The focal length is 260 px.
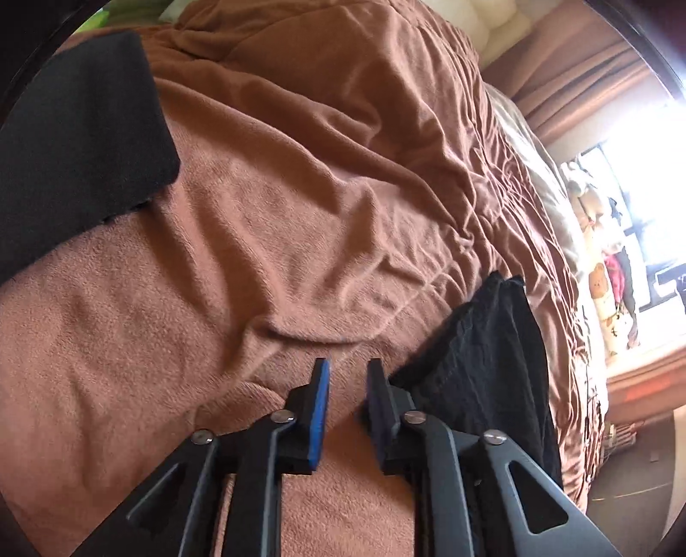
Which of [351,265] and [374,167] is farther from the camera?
[374,167]

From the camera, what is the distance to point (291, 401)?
0.089 m

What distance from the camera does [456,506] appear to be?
1.67 inches

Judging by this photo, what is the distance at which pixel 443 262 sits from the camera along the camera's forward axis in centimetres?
24.3

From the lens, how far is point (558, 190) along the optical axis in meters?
0.629

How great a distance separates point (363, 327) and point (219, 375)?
8.6 centimetres

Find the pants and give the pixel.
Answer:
[484,363]

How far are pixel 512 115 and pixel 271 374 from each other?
3.214 ft

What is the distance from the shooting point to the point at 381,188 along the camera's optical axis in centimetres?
21.3

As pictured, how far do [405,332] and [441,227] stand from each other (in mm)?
141

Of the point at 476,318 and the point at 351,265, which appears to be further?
the point at 476,318

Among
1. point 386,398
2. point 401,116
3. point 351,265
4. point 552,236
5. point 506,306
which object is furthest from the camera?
point 552,236

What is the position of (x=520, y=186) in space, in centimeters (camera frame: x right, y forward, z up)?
(42.8, 49.5, 27.1)

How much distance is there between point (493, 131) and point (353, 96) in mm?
492

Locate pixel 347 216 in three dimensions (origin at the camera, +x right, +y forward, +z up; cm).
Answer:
(0.3, 18.2, 5.8)

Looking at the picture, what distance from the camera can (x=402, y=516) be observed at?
0.418 feet

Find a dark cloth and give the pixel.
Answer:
(77,149)

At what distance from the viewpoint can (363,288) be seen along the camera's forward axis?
172 mm

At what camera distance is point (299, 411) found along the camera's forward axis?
82 mm
